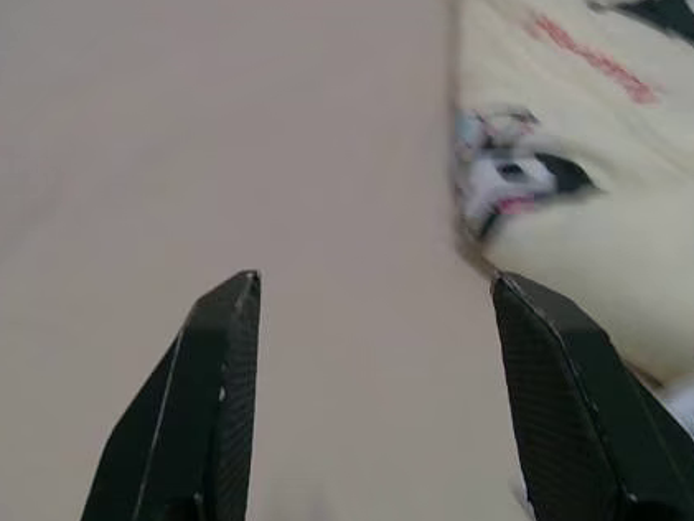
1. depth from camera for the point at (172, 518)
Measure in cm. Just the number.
6.9
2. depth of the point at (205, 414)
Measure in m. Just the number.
0.077
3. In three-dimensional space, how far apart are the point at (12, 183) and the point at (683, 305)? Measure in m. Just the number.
0.457
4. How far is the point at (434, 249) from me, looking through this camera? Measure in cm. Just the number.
49.8
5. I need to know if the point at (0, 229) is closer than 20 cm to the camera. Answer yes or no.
no
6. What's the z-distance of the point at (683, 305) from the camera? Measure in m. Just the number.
0.414
